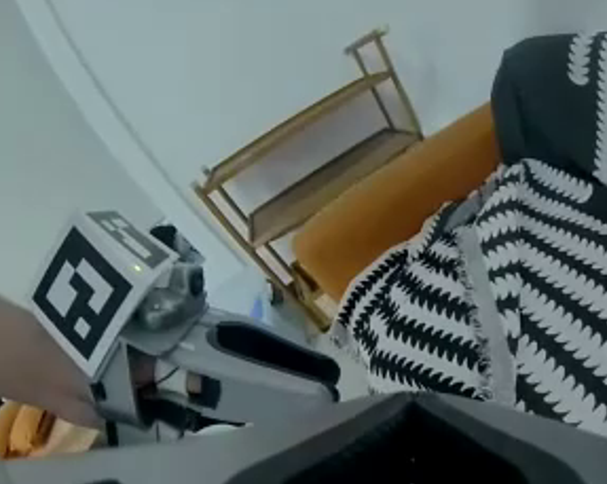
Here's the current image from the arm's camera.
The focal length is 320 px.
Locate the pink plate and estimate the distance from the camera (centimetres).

This photo doesn't show any pink plate.

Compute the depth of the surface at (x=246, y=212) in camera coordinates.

125.3 cm

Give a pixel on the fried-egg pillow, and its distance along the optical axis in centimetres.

I can't find the fried-egg pillow in this picture.

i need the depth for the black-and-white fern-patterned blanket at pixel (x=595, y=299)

29.2 cm

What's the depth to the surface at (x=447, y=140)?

58.7 cm

